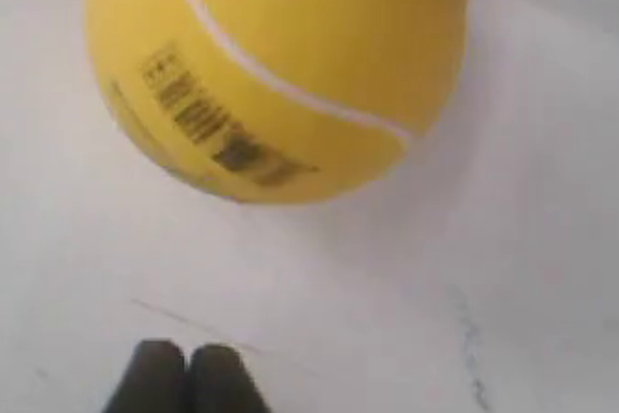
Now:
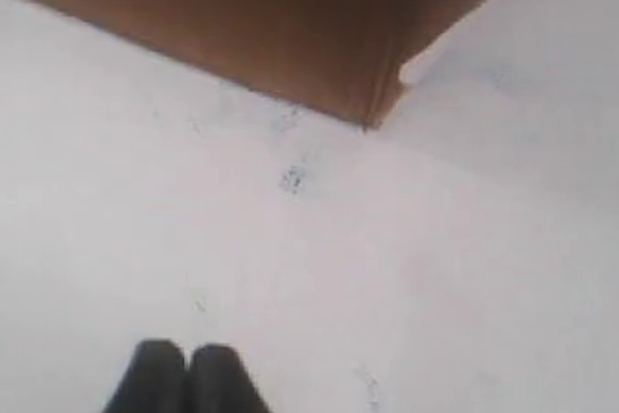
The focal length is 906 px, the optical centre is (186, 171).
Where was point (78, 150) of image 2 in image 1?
out of view
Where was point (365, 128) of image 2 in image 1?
out of view
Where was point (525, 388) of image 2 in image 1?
out of view
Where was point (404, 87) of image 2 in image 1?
out of view
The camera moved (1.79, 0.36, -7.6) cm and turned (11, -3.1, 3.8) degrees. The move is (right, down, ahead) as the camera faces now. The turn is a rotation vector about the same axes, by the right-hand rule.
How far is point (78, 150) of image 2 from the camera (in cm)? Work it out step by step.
In image 1: out of view, so can't triangulate
Estimated depth ≈ 24.9 cm
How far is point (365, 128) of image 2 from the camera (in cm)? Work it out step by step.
In image 1: out of view, so can't triangulate
Estimated depth ≈ 26.2 cm
